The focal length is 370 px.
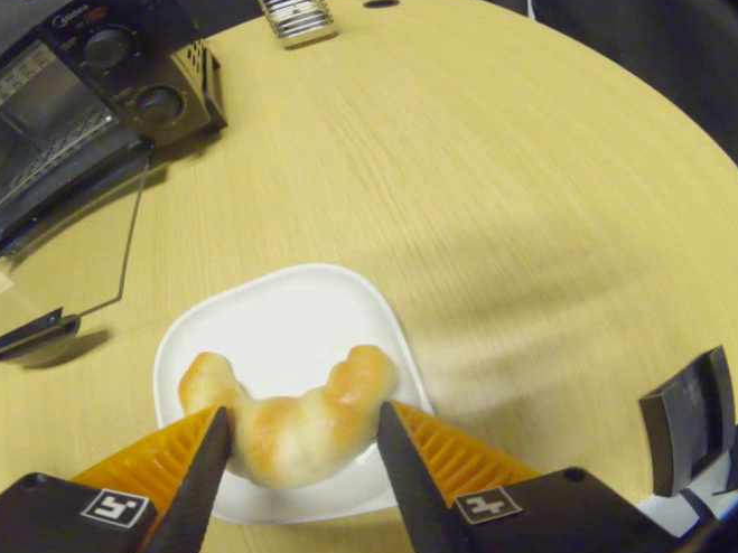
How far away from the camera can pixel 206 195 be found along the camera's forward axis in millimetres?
236

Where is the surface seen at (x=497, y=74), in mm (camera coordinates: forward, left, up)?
(248, -120, 191)

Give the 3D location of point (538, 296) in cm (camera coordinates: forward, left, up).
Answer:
(16.3, -8.4, -1.1)

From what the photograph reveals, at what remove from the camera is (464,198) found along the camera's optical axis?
19.6 centimetres

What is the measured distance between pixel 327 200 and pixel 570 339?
0.161 metres

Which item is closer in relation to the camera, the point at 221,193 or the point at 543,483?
the point at 543,483

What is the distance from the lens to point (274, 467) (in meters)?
0.121

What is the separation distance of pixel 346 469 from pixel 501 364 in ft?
0.278

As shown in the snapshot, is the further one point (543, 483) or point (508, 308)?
point (508, 308)

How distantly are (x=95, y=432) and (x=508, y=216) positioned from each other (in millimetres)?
293

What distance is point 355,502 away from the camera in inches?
4.94

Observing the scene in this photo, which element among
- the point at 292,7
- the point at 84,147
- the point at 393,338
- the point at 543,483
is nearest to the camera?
the point at 543,483

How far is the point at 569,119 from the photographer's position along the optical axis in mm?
212

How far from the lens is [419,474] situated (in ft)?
0.314

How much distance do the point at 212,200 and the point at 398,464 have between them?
0.219 metres

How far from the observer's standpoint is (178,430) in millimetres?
109

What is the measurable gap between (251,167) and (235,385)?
6.85 inches

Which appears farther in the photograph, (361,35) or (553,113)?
(361,35)

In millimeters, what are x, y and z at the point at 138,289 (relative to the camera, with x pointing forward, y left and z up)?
(208, 155, -11)

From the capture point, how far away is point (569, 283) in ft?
0.533

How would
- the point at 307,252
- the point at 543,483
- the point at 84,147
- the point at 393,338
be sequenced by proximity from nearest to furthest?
1. the point at 543,483
2. the point at 393,338
3. the point at 307,252
4. the point at 84,147

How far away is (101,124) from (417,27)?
0.351 m

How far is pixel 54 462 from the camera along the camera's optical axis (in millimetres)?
150
